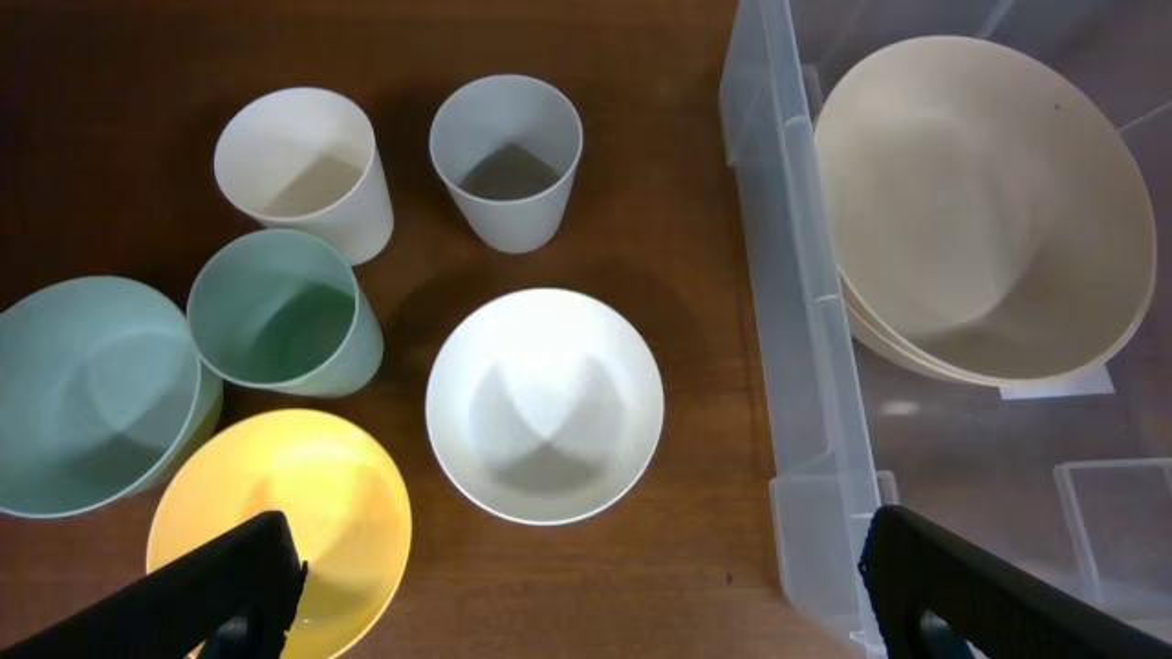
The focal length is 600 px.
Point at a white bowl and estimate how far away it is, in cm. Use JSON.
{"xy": [542, 385], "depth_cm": 34.8}
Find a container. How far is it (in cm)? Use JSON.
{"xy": [885, 431], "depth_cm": 34.9}
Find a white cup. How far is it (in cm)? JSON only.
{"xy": [299, 165], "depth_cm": 34.1}
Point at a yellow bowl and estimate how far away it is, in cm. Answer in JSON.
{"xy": [295, 460], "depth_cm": 32.4}
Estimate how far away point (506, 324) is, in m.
0.329
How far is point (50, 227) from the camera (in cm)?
36.4
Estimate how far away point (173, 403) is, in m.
0.333
